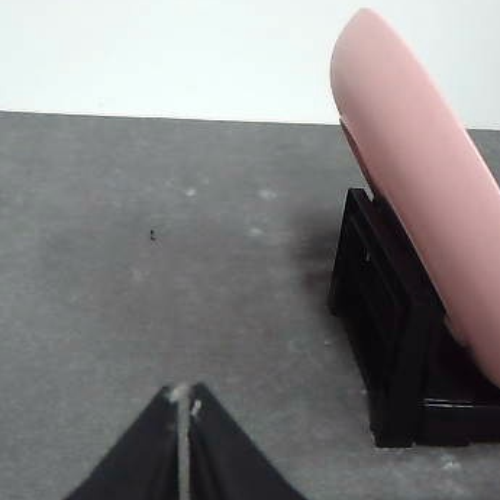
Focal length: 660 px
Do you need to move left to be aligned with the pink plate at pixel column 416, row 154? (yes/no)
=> No
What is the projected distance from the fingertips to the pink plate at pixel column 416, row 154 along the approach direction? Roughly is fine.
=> 12cm
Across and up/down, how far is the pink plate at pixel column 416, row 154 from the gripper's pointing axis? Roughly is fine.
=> 8cm to the right, then 2cm up
